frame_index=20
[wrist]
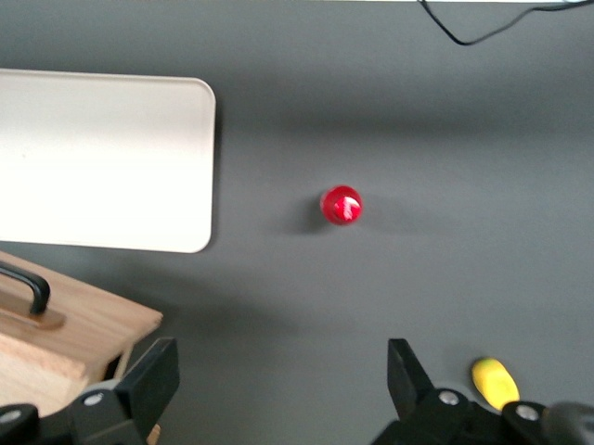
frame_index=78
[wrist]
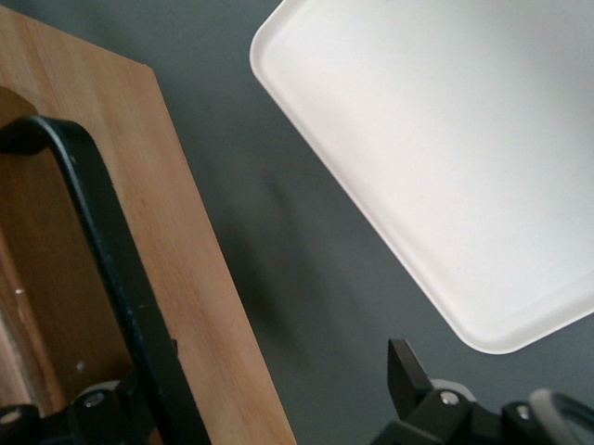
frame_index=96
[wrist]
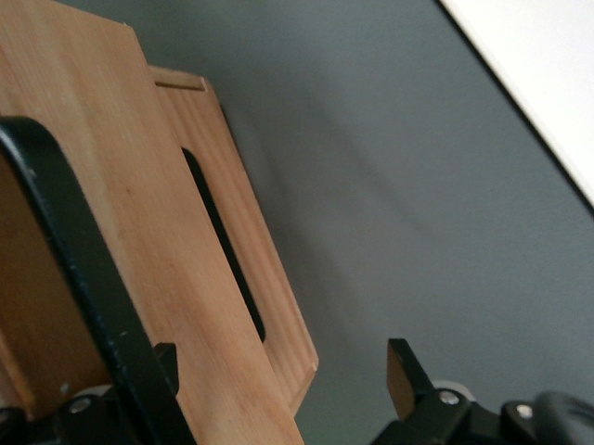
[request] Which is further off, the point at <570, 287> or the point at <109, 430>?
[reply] the point at <570, 287>
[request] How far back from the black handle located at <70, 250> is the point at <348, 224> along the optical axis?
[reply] about 27.7 centimeters
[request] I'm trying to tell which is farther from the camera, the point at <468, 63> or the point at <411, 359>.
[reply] the point at <468, 63>
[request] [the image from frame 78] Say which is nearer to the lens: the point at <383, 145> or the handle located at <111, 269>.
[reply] the handle located at <111, 269>
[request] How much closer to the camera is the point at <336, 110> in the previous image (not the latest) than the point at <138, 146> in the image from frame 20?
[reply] 21.9 centimeters
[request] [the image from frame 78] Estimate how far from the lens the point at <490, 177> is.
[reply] about 31.1 centimeters
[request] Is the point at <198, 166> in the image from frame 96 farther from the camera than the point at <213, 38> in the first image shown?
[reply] no
